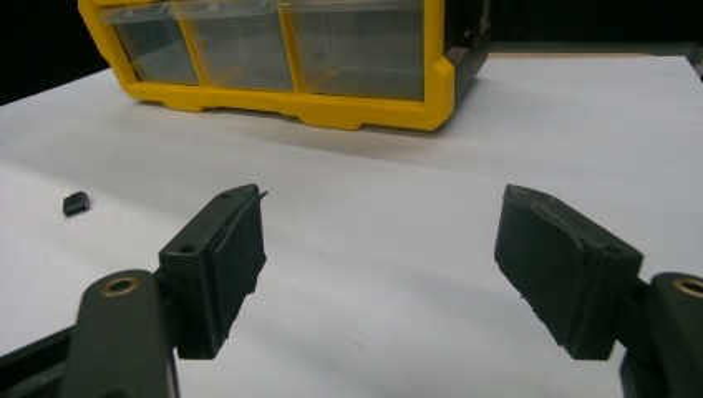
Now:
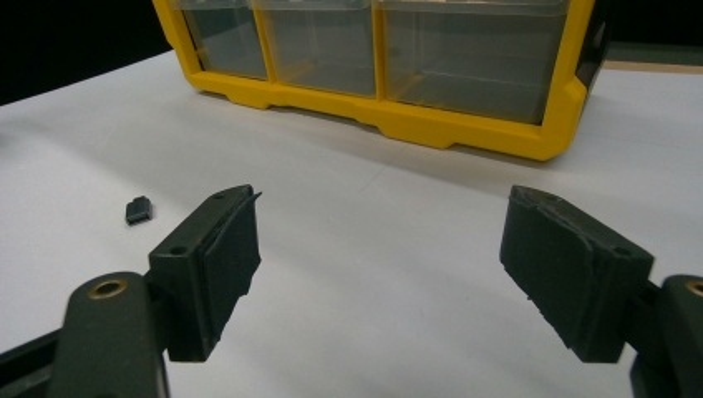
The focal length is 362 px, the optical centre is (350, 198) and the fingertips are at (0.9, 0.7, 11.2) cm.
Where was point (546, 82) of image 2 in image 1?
[423, 63]
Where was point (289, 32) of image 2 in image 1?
[216, 40]
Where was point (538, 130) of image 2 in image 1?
[422, 104]
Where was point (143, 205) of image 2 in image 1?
[80, 198]
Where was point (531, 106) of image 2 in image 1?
[418, 87]
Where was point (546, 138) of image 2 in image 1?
[429, 110]
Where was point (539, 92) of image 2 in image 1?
[422, 74]
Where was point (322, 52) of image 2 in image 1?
[252, 58]
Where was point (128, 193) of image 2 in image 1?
[66, 190]
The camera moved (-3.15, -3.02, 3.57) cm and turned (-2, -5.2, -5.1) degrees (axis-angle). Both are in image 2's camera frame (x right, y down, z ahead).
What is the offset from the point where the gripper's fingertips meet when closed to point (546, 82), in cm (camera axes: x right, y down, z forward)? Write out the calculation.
Same point in image 1: (423, 63)
Lens distortion: small
Without the rotation = (423, 63) rotated by (2, 5.2, 5.1) degrees = (472, 54)
Shift in x = 472 − 546 = -74 px
Pixels from centre = 472 − 350 = 122 px
Depth = (focal length × move right − pixels from centre × move ahead) / shift = (362 × (-3.15) − 122 × 3.57) / (-74) = (-1140.3 − 435.54) / (-74) = -1575.84 / (-74) = 21.3 cm
Right of the camera ≈ 11.6 cm
Down from the camera ≈ -7.0 cm
Offset = (right, down, depth) − fingertips = (11.6, -7.0, 21.3) − (0.9, 0.7, 11.2) = (10.7, -7.7, 10.1) cm
Would closing now pinch that exact spot? no
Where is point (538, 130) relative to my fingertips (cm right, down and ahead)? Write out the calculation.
Same point in image 1: (422, 104)
Lens distortion: small
Without the rotation = (422, 104) rotated by (2, 5.2, 5.1) degrees = (467, 96)
Shift in x = 467 − 538 = -71 px
Pixels from centre = 467 − 350 = 117 px
Depth = (focal length × move right − pixels from centre × move ahead) / shift = (362 × (-3.15) − 117 × 3.57) / (-71) = (-1140.3 − 417.69) / (-71) = -1557.99 / (-71) = 21.9 cm
Right of the camera = (x − centre x) × depth / focal length = (538 − 350) × 21.9 / 362 = 11.4 cm
Down from the camera = (y − centre y) × depth / focal length = (130 − 198) × 21.9 / 362 = -4.1 cm
Offset = (right, down, depth) − fingertips = (11.4, -4.1, 21.9) − (0.9, 0.7, 11.2) = (10.5, -4.8, 10.7) cm
Would closing now pinch that exact spot? no
